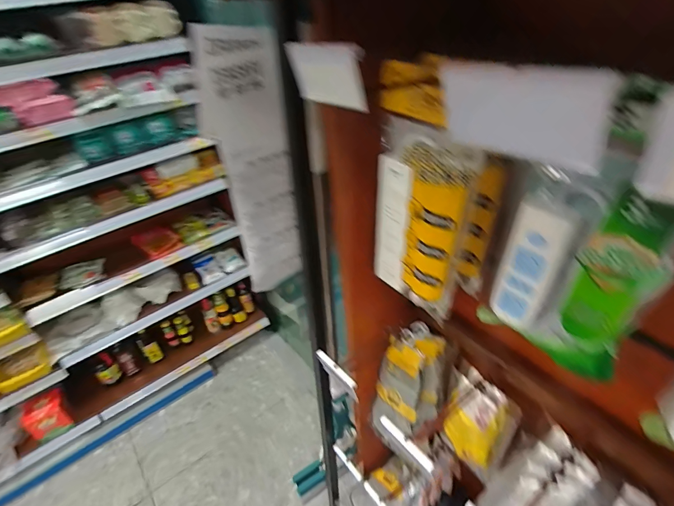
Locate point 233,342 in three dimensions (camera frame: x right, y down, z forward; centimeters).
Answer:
(-54.9, 47.5, 199.8)

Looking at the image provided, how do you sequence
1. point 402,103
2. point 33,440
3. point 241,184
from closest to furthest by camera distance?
point 402,103 < point 241,184 < point 33,440

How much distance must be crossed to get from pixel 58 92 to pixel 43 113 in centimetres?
8.1

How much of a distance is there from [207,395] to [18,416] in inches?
28.95

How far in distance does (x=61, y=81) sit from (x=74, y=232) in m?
0.499

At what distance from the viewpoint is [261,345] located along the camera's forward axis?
2.132 meters

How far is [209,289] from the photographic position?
180.9 cm

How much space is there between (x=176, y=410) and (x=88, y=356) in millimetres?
517

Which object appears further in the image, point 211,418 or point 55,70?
point 211,418

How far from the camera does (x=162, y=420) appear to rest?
1810mm

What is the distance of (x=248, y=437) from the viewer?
173.2cm

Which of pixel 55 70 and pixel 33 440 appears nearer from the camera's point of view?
pixel 55 70

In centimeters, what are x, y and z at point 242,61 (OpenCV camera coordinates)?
(-9.9, -20.0, 39.3)

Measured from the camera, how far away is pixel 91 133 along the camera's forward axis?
1.240 metres

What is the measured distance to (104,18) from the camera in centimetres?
108.5

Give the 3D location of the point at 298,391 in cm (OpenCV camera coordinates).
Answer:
(-19.7, 69.9, 190.5)

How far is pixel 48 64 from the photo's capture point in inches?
42.32

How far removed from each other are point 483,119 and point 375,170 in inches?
10.73

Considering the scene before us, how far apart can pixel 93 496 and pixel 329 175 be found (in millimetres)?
1819

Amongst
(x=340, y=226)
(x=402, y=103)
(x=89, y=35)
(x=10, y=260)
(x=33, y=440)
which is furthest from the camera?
(x=33, y=440)

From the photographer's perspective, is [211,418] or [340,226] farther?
[211,418]

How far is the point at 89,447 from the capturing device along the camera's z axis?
1.658 m

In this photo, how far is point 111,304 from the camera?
1624 millimetres
